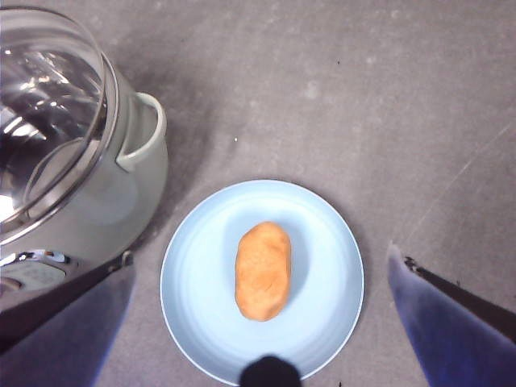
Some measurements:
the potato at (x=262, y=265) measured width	5 cm
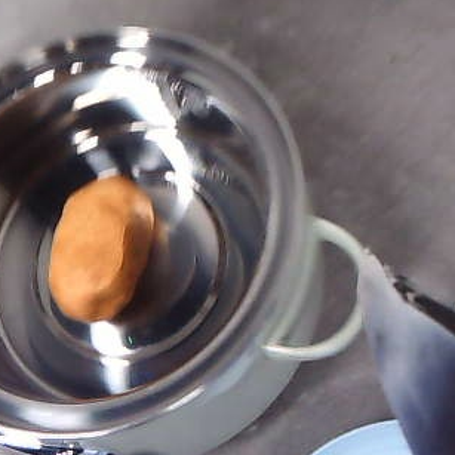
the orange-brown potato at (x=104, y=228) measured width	6 cm
